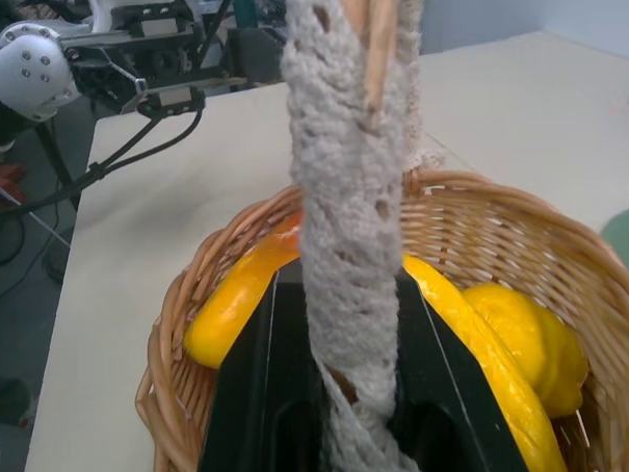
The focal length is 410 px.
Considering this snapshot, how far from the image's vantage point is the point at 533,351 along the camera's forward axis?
18.1 centimetres

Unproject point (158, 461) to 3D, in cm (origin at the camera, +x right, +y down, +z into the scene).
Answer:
(-4.8, 7.0, 12.6)

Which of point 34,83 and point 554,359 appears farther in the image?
point 34,83

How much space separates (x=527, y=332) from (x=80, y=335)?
0.289m

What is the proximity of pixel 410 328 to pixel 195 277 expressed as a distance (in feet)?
0.427

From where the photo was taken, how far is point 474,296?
204mm

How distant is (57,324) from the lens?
30.2 centimetres

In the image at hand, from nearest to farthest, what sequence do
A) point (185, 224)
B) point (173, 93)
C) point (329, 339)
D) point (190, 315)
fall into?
point (329, 339), point (190, 315), point (173, 93), point (185, 224)

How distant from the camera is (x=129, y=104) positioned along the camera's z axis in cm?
24.4

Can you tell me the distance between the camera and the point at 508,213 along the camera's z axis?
219 mm

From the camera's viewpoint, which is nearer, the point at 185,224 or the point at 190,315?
the point at 190,315

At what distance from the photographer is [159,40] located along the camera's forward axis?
0.757ft

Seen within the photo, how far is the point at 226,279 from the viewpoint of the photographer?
0.168 metres

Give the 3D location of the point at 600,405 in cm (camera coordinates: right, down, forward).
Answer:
(12.3, 7.3, 17.8)

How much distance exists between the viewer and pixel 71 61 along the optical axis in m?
0.245

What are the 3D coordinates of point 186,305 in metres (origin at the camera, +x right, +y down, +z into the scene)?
(-0.055, 0.030, 0.175)

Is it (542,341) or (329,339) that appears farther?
(542,341)

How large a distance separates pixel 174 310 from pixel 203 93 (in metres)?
0.142

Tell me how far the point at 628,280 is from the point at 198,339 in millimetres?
177

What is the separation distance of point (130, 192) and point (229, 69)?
0.751 ft

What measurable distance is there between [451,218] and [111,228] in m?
0.309

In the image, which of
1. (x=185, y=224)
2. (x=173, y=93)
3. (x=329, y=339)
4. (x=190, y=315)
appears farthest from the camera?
(x=185, y=224)

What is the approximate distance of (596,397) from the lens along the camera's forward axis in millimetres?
182
